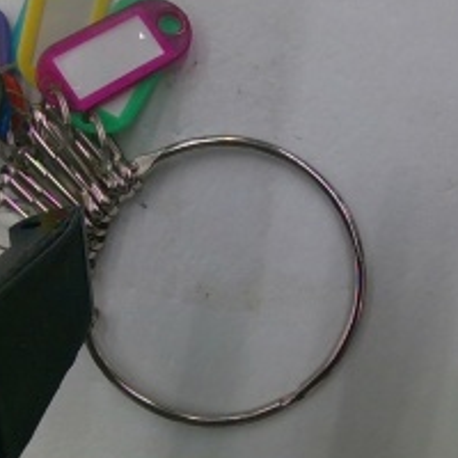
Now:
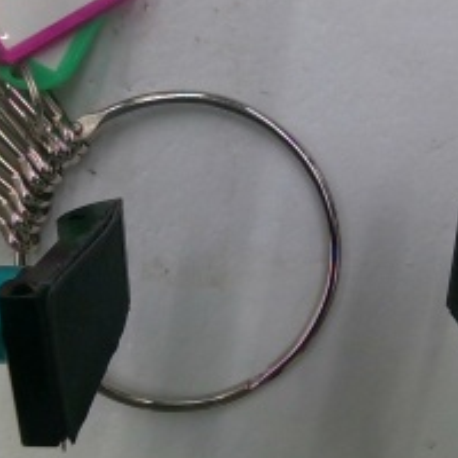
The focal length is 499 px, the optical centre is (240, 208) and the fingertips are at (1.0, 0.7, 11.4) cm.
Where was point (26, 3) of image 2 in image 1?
[97, 61]
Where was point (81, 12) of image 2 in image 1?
[142, 69]
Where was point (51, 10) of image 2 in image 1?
[117, 66]
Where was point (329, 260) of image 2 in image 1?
[356, 287]
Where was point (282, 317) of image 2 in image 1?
[312, 339]
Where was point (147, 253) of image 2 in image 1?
[191, 278]
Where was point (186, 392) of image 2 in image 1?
[225, 409]
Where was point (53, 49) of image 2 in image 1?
[118, 99]
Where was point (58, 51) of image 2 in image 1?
[121, 101]
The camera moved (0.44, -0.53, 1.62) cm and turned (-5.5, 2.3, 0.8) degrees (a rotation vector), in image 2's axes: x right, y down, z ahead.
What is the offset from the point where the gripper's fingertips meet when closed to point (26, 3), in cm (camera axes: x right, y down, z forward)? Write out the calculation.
Match in image 1: (97, 61)
Lens distortion: small
With the camera's turn undone = (97, 61) rotated by (5.5, -2.3, -0.8) degrees = (67, 7)
Disparity in x = 67 − 26 = 41 px
Pixels from centre = 67 − 240 = -173 px
Depth = (focal length × move right − pixels from centre × move ahead) / disparity = (499 × 0.44 − (-173) × 1.62) / 41 = (219.56 − (-280.26)) / 41 = 499.82 / 41 = 12.2 cm
Right of the camera = (x − centre x) × depth / focal length = (26 − 240) × 12.2 / 499 = -5.2 cm
Down from the camera = (y − centre y) × depth / focal length = (3 − 208) × 12.2 / 499 = -5.0 cm
From the fingertips = (right, down, depth) − fingertips = (-5.2, -5.0, 12.2) − (1.0, 0.7, 11.4) = (-6.2, -5.7, 0.8) cm
Would the fingertips close on that exact spot? no
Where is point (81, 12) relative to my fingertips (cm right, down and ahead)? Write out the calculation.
Match in image 1: (142, 69)
Lens distortion: small
With the camera's turn undone = (142, 69) rotated by (5.5, -2.3, -0.8) degrees = (115, 16)
Disparity in x = 115 − 81 = 34 px
Pixels from centre = 115 − 240 = -125 px
Depth = (focal length × move right − pixels from centre × move ahead) / disparity = (499 × 0.44 − (-125) × 1.62) / 34 = (219.56 − (-202.5)) / 34 = 422.06 / 34 = 12.4 cm
Right of the camera = (x − centre x) × depth / focal length = (81 − 240) × 12.4 / 499 = -4.0 cm
Down from the camera = (y − centre y) × depth / focal length = (12 − 208) × 12.4 / 499 = -4.9 cm
From the fingertips = (right, down, depth) − fingertips = (-4.0, -4.9, 12.4) − (1.0, 0.7, 11.4) = (-5.0, -5.6, 1.0) cm
Would the fingertips close on that exact spot? no
